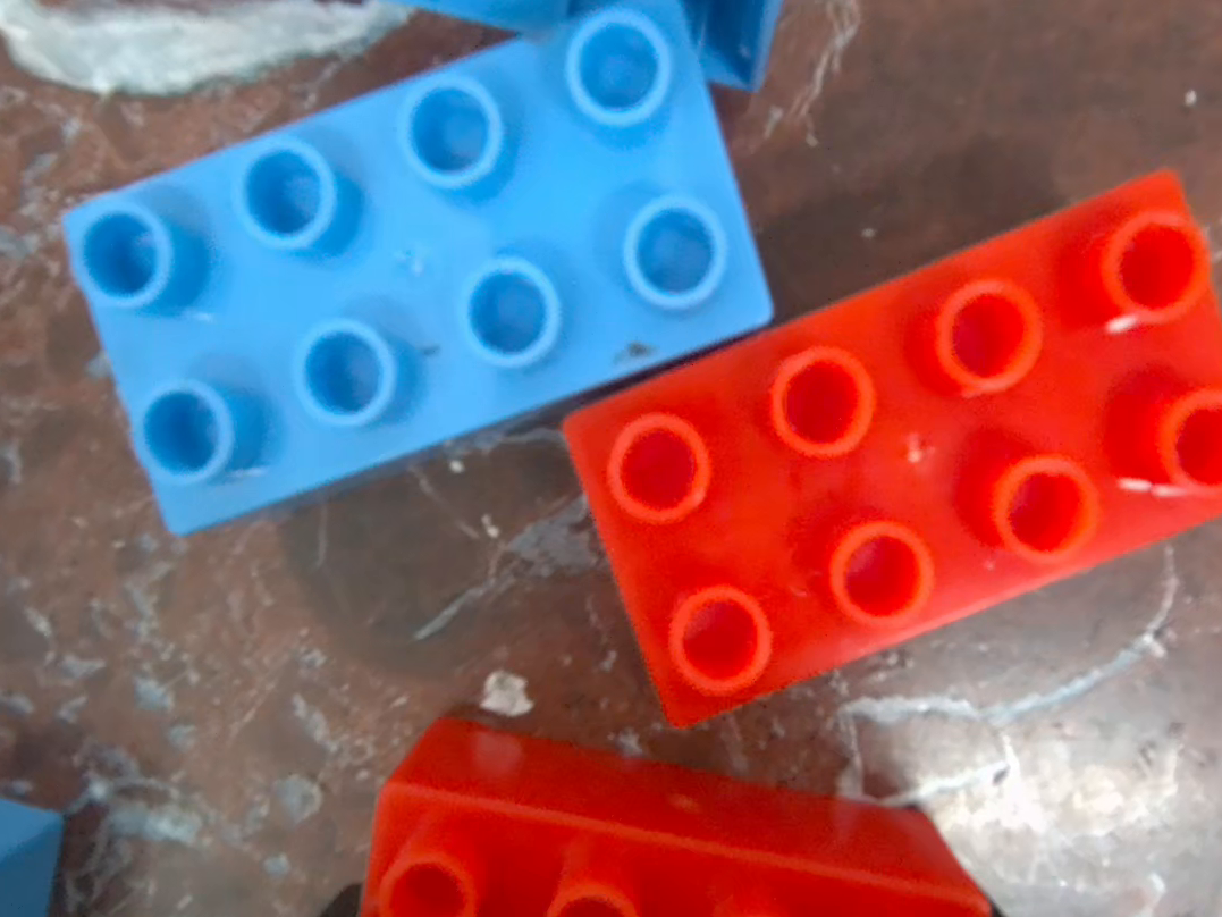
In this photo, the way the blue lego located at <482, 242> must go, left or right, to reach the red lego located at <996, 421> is right.
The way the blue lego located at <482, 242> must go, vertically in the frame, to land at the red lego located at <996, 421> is down.
